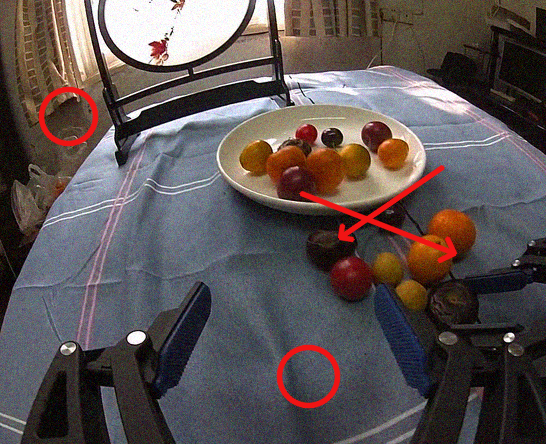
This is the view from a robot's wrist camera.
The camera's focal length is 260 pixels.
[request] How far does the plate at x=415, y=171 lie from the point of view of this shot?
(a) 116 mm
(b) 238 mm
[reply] b
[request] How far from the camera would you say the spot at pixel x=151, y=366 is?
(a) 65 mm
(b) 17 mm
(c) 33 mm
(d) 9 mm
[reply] a
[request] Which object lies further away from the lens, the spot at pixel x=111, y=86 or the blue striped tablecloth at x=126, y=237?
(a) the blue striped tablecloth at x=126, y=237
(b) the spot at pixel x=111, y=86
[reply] b
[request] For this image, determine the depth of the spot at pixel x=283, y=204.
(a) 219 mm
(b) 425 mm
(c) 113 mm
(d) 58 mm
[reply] a
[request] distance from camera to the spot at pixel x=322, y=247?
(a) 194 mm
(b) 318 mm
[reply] a
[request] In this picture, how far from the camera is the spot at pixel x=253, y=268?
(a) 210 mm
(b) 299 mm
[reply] a
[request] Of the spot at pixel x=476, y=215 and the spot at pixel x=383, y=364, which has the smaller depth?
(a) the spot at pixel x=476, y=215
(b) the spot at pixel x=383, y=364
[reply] b
